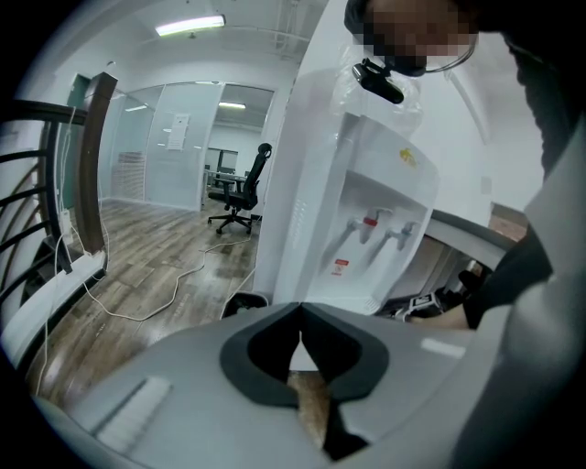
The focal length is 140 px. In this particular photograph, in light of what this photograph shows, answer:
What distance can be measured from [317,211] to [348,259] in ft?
0.48

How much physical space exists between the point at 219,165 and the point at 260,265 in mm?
5254

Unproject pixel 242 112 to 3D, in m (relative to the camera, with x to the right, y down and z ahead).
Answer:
(-1.613, -3.686, 3.184)

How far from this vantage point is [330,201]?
0.22m

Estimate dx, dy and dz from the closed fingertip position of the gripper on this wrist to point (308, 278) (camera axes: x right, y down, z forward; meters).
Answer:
(0.016, 0.033, 0.158)

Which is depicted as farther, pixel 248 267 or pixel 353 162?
pixel 248 267

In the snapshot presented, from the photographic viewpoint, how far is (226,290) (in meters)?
0.80

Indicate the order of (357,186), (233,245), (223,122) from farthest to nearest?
(223,122), (233,245), (357,186)

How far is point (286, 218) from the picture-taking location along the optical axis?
0.52 meters

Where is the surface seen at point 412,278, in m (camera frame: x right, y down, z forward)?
(0.939, 0.358, 0.890)

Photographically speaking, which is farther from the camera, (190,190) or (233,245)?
(190,190)

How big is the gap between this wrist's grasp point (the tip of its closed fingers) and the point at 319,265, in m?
0.19

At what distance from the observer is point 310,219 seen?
0.26m

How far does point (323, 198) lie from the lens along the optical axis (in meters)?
0.21

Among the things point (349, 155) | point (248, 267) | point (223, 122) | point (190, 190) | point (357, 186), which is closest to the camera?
point (349, 155)

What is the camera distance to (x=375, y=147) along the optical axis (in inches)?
7.40

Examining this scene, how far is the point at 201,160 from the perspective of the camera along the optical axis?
6.047ft

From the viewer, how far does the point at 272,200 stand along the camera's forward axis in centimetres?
48.6

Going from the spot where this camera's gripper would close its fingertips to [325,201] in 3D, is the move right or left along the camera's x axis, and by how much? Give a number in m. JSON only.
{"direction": "right", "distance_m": 0.040}

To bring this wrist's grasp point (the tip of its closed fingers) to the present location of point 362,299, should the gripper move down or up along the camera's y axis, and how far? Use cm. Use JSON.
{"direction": "down", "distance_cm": 13.4}

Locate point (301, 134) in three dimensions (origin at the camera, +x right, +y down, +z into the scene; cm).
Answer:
(2.0, -34.9, 41.7)

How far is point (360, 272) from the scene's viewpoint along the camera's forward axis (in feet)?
1.06

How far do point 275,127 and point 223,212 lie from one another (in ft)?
5.62

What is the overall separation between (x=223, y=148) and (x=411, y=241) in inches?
217.42

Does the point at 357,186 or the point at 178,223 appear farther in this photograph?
the point at 178,223

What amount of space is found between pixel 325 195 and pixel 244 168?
5.12 m

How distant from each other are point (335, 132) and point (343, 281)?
1.048 ft
